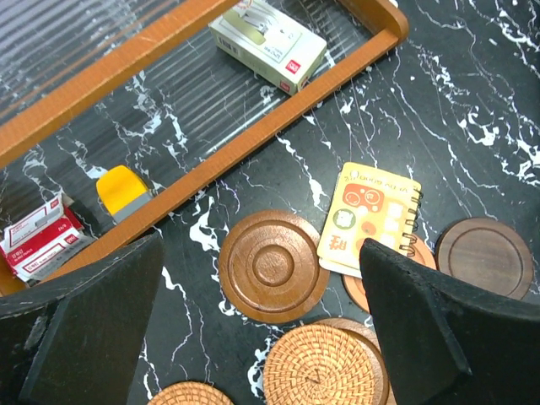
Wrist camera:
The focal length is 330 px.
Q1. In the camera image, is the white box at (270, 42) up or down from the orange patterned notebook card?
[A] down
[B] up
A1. B

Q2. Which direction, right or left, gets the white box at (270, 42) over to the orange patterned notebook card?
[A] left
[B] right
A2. B

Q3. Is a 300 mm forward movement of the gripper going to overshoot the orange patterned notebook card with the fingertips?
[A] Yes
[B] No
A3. A

